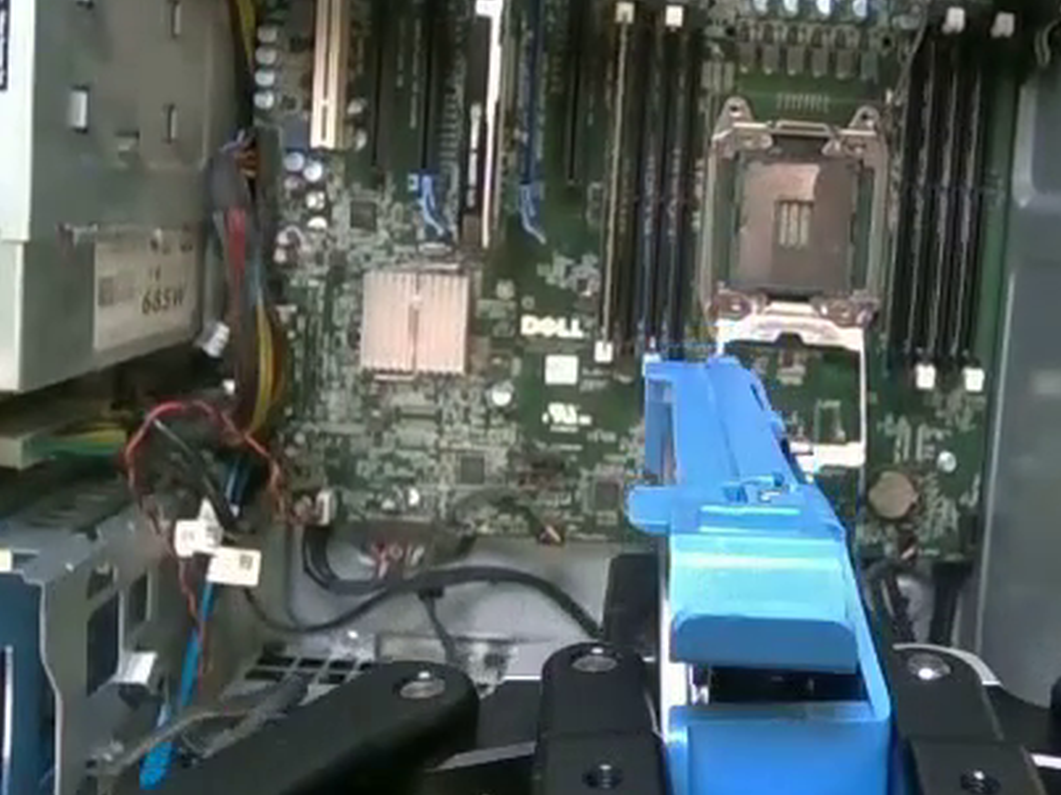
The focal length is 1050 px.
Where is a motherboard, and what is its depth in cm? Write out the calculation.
Position in the image: (601, 119)
Edges: (277, 160), (1003, 196)
Apparent span = √((1003 − 277)² + (196 − 160)²) = 727 px
Real span ≈ 30.7 cm
Distance = focal length × real span / apparent span = 1050 × 30.7 / 727 = 44.3 cm
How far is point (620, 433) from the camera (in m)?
0.454
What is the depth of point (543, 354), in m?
0.450
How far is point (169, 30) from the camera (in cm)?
37.7
